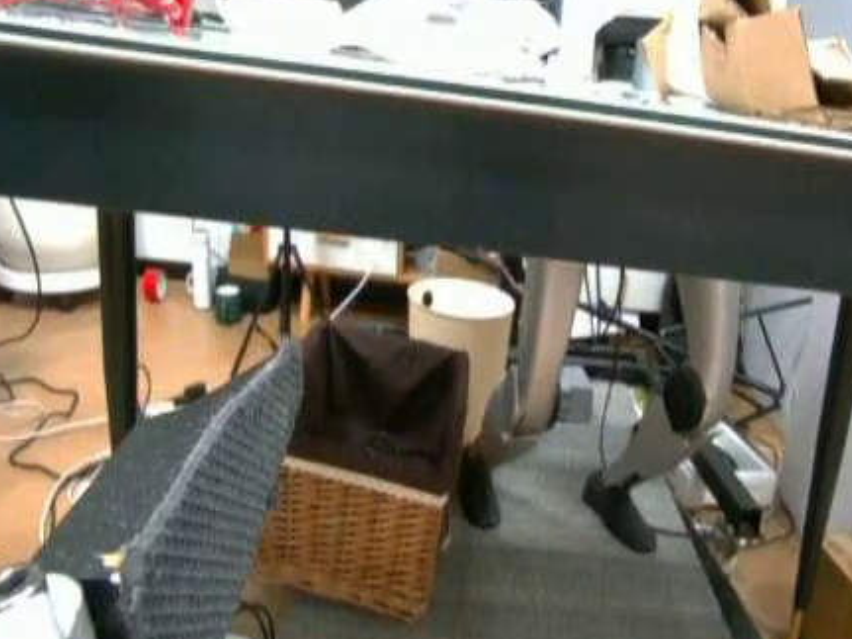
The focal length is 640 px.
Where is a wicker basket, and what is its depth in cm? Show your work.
Position in the image: (350, 539)
Edges: (338, 600), (369, 477)
Size in the image = sqrt((369 - 338)^2 + (600 - 477)^2) = 127 px
Real size: about 18.9 cm
Distance from the camera = focal length * real size / size in the image = 640 * 18.9 / 127 = 95.2 cm
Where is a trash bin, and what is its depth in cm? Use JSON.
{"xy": [457, 313], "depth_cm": 138.1}
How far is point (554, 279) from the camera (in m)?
1.004
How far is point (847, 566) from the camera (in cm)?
113.1
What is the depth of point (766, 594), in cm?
138.5
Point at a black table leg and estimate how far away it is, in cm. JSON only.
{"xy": [835, 402], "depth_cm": 103.8}
